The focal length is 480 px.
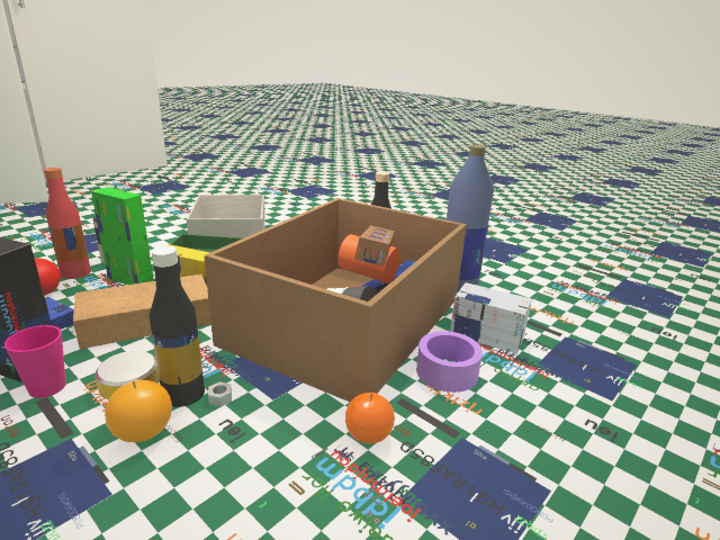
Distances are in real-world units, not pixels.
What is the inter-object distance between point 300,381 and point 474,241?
0.46 metres

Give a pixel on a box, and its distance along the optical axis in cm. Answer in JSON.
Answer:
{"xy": [491, 316], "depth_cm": 85.0}

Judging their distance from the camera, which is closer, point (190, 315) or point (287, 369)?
point (190, 315)

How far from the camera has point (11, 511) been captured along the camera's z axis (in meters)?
0.53

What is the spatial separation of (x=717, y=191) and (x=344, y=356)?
201.8 cm

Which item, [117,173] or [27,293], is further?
[117,173]

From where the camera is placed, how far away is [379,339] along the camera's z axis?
69.3 centimetres

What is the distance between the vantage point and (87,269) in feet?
3.48

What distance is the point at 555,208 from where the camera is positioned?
5.483 ft

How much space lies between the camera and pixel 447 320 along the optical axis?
951 millimetres

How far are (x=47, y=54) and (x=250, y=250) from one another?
1.29m

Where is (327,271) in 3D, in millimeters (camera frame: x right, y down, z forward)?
(-73, 4, 1109)

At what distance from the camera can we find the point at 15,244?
692 millimetres

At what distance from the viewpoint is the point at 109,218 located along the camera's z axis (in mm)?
976

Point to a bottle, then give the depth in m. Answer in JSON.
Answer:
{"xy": [65, 228], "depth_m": 1.000}

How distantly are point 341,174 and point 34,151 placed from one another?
1044 mm

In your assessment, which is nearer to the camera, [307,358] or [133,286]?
[307,358]

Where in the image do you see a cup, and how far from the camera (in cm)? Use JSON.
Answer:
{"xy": [38, 362], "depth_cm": 67.1}

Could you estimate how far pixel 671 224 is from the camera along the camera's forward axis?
5.133ft

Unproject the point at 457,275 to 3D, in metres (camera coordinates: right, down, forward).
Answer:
(0.198, 0.010, 0.988)
